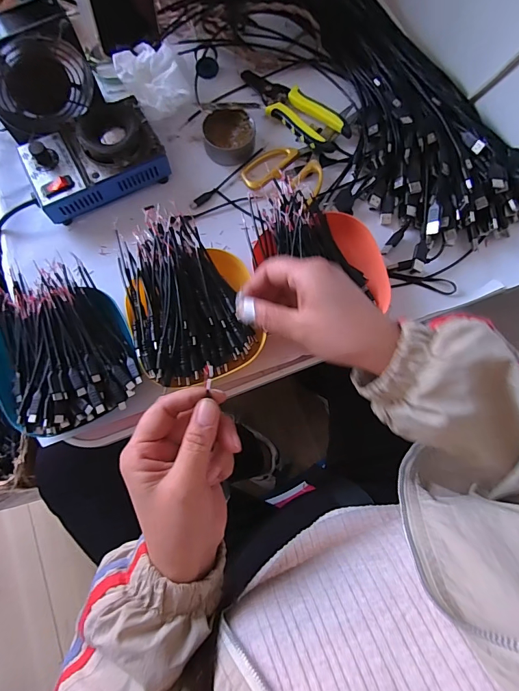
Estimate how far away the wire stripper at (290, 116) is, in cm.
49.1
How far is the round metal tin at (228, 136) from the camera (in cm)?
47.2
